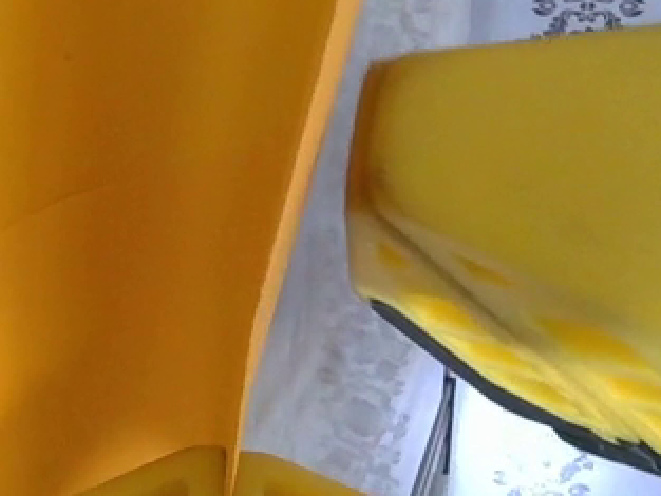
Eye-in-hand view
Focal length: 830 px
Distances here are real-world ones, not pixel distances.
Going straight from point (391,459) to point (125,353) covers 29.7 cm.
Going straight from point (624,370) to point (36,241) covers 6.2 cm.
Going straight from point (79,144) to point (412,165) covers 3.7 cm.
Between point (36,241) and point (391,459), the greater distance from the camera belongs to point (391,459).
